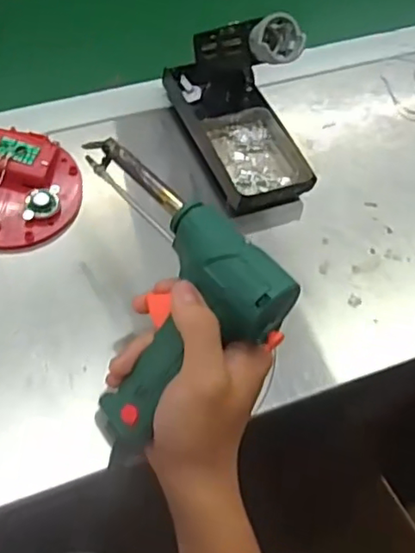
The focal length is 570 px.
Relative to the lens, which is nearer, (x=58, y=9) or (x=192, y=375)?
(x=192, y=375)

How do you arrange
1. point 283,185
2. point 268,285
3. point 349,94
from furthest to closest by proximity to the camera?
point 349,94
point 283,185
point 268,285

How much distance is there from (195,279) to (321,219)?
0.22 metres

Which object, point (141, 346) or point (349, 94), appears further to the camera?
point (349, 94)

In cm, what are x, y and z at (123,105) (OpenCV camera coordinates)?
(-8.4, -17.1, 55.1)

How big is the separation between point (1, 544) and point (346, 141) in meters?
0.50

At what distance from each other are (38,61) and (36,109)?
0.47 meters

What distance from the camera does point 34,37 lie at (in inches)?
34.89

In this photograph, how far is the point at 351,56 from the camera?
649mm

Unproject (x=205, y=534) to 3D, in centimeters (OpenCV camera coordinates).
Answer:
(-0.4, 15.2, 35.2)

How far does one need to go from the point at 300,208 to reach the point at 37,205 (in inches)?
9.27

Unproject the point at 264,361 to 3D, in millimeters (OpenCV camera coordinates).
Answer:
(31, 50, 360)

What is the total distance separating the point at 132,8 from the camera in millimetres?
900

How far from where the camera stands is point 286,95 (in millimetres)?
596

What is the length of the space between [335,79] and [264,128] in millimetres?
128

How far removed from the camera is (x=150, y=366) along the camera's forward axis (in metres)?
0.36

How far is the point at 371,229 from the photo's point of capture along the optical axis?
20.84 inches

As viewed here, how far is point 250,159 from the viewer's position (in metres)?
0.53

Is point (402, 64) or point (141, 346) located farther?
point (402, 64)

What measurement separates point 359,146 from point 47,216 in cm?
31.3

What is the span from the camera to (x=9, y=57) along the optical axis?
89.8 centimetres

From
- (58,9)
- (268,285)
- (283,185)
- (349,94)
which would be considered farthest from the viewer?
(58,9)

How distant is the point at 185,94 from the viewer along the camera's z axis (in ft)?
1.82
